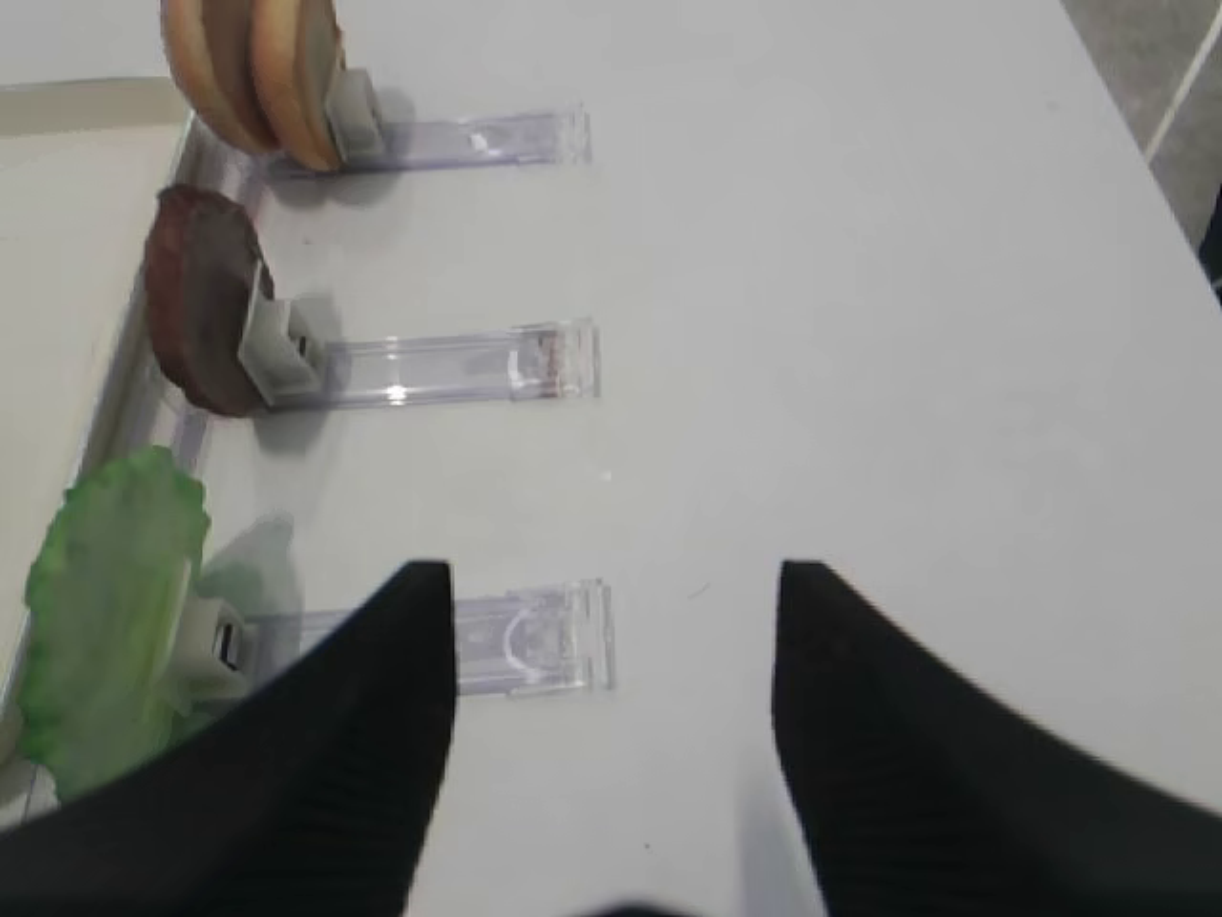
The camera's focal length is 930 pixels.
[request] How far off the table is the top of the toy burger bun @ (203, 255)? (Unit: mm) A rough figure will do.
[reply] 95mm
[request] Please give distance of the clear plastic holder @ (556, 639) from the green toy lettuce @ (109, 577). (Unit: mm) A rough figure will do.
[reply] 144mm
